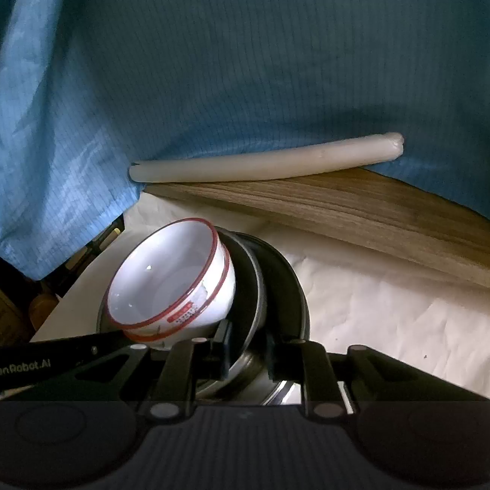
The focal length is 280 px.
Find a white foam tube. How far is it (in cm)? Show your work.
Pixel: (265, 160)
Endpoints: (266, 151), (269, 180)
Span in the image = √((269 − 266)² + (180 − 151)²) = 29 px
Real span ≈ 2.0 cm
Depth = focal length × real span ÷ span in the image = 280 × 2.0 ÷ 29 = 19.3 cm
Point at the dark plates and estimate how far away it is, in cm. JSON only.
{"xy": [281, 290], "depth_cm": 13.7}
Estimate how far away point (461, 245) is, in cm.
11.4
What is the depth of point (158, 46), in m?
0.154
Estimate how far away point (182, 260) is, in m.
0.156
